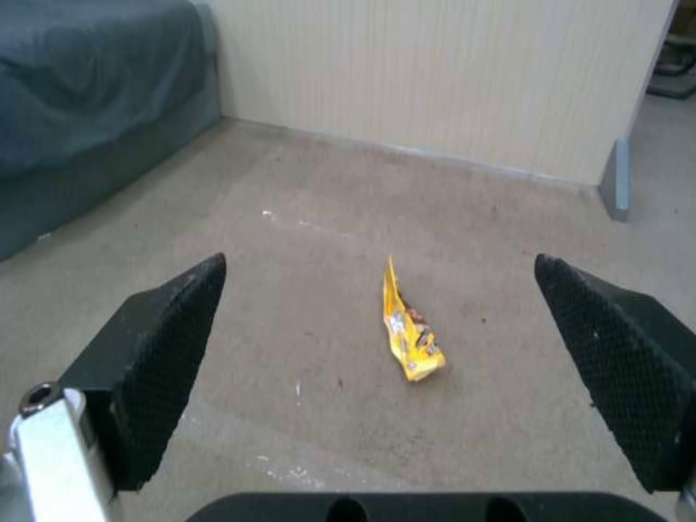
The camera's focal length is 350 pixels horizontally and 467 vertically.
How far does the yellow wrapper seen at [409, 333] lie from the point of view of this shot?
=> Approximately 60.1 cm.
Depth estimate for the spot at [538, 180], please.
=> Approximately 105.8 cm.
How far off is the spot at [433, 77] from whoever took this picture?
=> Approximately 103.9 cm.
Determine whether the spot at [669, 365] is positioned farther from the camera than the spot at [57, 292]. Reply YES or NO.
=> NO.
